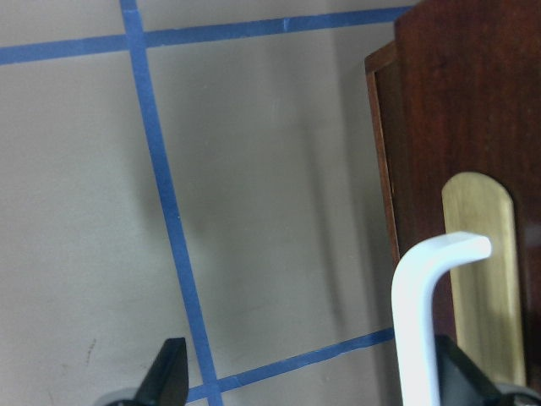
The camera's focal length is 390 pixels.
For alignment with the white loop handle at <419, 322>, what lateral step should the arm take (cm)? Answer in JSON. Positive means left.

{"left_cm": -3.9}

